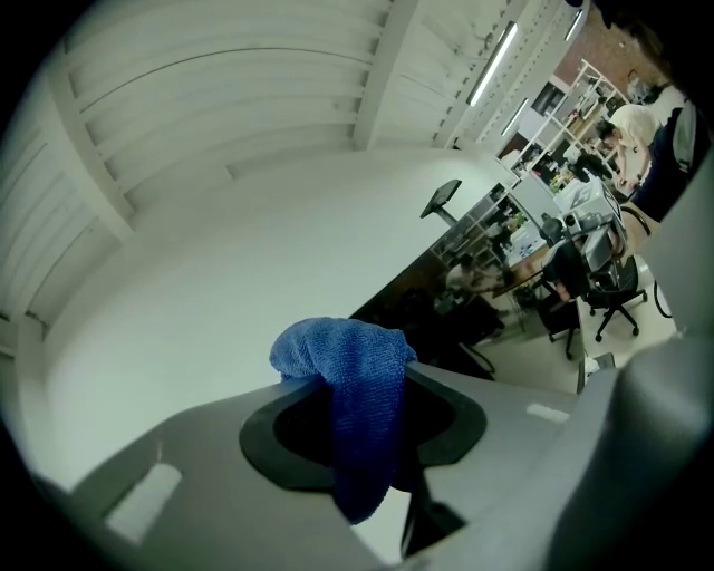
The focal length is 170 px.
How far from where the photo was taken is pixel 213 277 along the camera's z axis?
1.909 ft

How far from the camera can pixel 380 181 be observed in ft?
3.645

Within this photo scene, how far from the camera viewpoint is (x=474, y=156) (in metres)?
2.370

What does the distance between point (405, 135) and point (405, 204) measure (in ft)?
4.579

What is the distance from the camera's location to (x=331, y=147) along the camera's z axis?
118.5 centimetres

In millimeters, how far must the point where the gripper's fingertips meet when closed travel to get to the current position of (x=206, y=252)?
885

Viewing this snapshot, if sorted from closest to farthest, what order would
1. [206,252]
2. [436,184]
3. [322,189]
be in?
[206,252]
[322,189]
[436,184]

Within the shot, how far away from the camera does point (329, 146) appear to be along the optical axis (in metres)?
1.183

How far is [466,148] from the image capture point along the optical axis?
2.405 metres

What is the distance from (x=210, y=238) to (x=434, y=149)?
2659 mm

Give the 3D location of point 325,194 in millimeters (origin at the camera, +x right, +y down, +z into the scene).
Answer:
(-209, -510, 915)

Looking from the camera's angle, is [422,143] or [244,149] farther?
[422,143]

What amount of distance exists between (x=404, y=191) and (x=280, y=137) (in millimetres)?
963

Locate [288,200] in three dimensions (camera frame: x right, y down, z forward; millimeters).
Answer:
(-397, -446, 831)

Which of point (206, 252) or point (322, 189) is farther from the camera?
point (322, 189)

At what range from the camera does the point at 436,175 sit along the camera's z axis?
56.08 inches

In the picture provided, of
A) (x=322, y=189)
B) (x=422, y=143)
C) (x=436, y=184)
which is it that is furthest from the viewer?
(x=422, y=143)

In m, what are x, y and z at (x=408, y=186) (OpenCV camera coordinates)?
(0.372, -0.730, 1.173)

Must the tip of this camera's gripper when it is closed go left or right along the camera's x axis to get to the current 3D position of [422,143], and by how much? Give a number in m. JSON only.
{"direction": "right", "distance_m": 0.887}

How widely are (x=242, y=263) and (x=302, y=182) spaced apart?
61.8 cm

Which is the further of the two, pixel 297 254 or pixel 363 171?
pixel 363 171

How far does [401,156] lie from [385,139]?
0.360m

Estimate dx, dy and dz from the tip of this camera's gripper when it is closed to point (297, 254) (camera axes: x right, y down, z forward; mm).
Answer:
(-297, -174, 624)

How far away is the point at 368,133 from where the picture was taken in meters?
1.129

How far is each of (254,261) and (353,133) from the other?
140.9cm

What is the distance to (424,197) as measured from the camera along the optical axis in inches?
45.65
